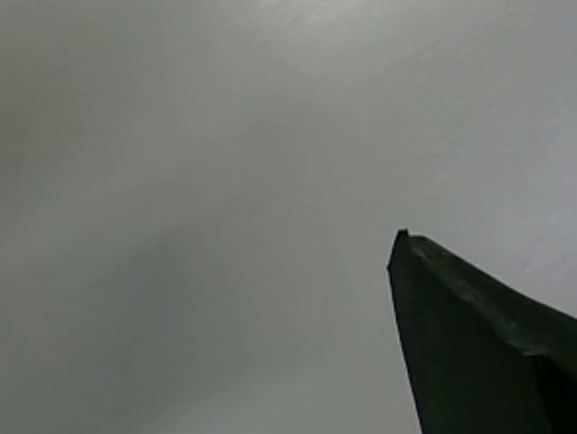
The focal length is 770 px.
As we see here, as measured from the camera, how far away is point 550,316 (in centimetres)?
10.5

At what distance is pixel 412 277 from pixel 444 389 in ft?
0.08

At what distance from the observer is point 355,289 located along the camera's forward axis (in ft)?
0.87

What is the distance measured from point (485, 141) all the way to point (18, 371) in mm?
173

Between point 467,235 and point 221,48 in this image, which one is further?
point 467,235

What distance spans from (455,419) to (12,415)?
191mm

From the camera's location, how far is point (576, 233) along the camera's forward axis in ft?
0.88

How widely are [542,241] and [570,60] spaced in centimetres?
6.0

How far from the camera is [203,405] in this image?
0.882 feet

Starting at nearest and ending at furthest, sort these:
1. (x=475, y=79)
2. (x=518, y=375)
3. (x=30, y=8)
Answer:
(x=518, y=375), (x=30, y=8), (x=475, y=79)

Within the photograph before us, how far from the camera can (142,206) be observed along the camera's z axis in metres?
0.25

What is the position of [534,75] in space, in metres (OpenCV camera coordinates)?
(0.078, -0.046, 0.252)

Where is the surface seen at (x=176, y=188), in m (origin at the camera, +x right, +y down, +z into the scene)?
(-0.037, -0.009, 0.248)

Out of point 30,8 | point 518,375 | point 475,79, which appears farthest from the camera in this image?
point 475,79

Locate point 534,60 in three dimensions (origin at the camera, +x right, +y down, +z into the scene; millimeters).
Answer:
(78, -50, 251)

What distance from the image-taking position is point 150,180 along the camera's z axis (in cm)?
24.7

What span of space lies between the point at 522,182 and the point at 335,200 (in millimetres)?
62

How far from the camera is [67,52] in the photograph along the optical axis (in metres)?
0.23

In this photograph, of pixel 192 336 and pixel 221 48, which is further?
pixel 192 336

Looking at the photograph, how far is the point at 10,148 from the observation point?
23.9 centimetres

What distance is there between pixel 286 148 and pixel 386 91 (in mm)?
37

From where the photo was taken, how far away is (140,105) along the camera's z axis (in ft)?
0.79

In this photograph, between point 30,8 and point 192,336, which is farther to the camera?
point 192,336
